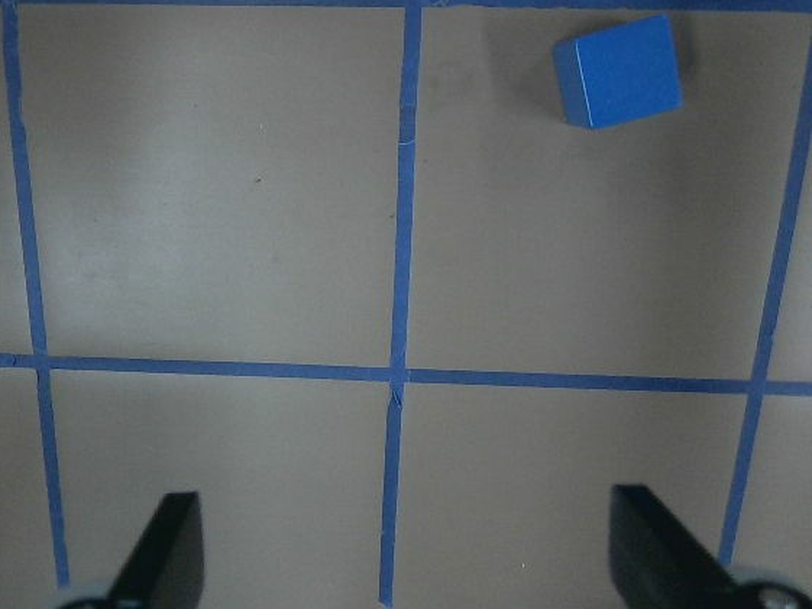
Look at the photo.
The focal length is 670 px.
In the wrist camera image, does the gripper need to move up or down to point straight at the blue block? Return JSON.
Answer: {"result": "up"}
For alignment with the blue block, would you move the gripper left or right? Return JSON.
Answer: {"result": "right"}
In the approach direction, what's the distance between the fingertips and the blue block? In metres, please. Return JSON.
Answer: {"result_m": 0.209}
